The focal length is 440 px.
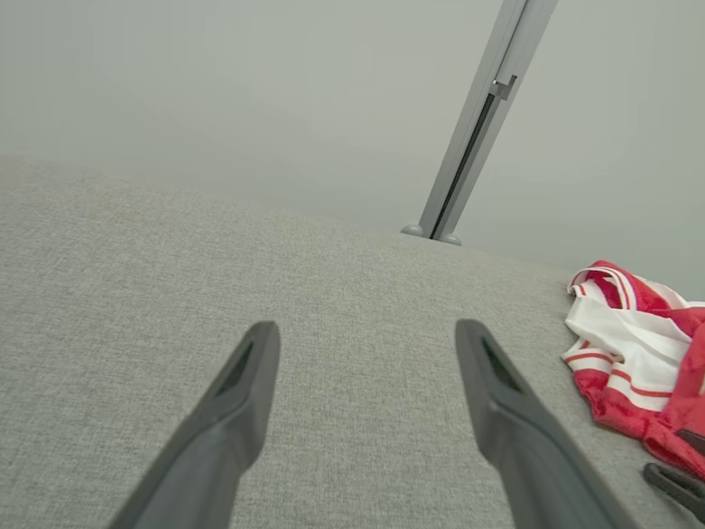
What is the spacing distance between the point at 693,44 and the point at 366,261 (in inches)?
25.50

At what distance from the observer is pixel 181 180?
735mm

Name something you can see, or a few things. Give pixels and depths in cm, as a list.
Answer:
- pale wall (70, 48): 63.3 cm

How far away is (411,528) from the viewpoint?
0.555 ft

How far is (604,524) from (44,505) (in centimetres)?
17.6

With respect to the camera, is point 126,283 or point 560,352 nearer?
point 126,283

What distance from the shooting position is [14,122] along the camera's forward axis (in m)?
0.681

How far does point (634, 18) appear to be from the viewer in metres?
0.620

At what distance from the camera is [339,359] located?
0.241 metres

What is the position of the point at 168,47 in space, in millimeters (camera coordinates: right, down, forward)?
(-249, -293, 637)

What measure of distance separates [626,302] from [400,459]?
256mm

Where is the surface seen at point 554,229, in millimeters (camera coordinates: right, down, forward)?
(365, -62, 792)

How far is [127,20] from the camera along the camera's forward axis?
619 mm

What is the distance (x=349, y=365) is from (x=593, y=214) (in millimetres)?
704

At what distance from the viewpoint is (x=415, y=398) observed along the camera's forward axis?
0.229 metres

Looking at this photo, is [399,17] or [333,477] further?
[399,17]

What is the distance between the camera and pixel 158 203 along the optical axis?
365mm

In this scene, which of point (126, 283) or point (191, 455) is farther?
point (126, 283)
